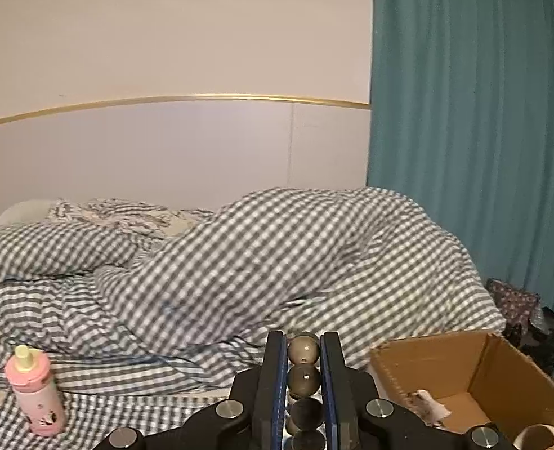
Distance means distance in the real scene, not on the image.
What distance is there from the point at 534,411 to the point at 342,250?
431mm

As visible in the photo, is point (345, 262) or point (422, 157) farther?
point (422, 157)

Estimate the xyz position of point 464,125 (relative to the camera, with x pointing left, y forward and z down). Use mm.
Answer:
(-913, 1493, -511)

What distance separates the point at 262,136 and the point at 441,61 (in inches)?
36.81

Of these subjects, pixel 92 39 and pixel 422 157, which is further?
pixel 422 157

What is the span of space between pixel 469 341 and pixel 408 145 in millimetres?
1178

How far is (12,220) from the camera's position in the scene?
1009 mm

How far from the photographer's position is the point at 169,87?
1.252m

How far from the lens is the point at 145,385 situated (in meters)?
0.537

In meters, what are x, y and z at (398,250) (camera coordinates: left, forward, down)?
(-0.235, 0.644, 0.047)

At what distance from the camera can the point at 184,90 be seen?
126.4 cm

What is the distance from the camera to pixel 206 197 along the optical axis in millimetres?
1372

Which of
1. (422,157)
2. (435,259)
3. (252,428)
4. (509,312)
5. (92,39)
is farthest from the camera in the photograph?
(509,312)

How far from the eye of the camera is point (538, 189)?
1.635 m

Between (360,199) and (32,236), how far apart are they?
67.9 cm

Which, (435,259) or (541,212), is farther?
(541,212)

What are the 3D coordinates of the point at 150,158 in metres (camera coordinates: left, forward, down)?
(0.503, 1.304, -0.269)

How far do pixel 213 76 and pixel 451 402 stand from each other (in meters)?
1.304

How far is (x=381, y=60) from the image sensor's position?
4.396 ft

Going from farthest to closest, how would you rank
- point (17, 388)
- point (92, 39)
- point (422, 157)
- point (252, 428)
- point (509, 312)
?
point (509, 312), point (422, 157), point (92, 39), point (17, 388), point (252, 428)

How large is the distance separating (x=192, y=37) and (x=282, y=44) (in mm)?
360

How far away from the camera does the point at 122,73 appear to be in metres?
1.210

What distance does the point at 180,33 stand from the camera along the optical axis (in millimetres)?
1201
